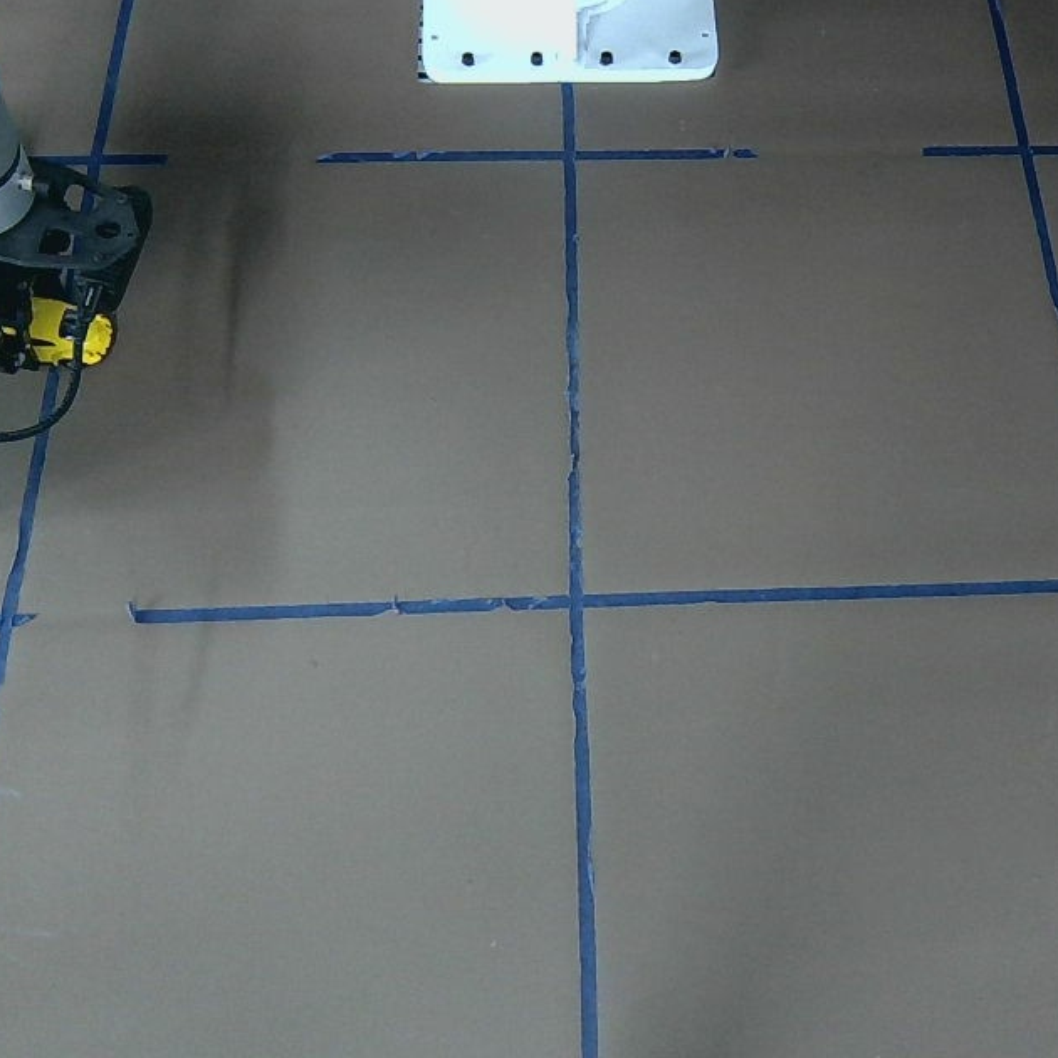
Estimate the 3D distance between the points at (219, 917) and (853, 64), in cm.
85.8
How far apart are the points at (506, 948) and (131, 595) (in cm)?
35.8
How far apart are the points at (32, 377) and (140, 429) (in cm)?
9.0
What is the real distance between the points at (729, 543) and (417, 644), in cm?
23.5
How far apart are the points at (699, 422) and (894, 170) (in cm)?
30.4
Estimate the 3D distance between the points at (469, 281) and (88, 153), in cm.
34.5
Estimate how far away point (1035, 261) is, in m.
0.97
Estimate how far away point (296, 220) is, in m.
0.96
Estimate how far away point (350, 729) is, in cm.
78.8
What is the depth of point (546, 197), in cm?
97.5
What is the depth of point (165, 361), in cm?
89.4
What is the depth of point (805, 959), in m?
0.75
